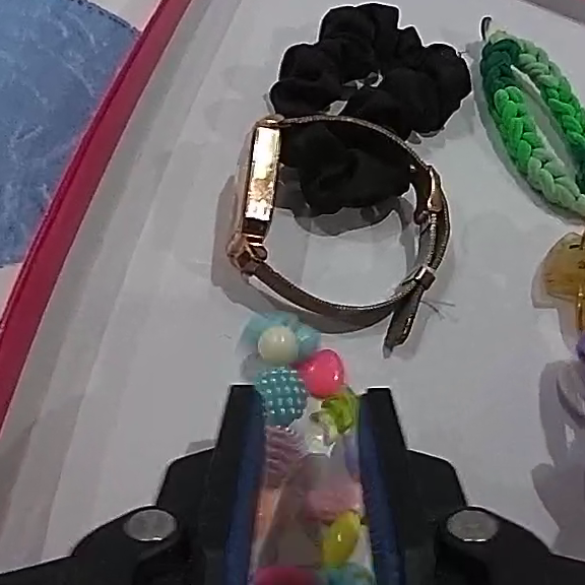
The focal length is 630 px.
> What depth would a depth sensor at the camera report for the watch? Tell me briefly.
Depth: 157 millimeters.
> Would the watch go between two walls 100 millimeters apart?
Yes.
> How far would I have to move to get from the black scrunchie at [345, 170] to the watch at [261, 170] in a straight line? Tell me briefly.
27 millimeters or so.
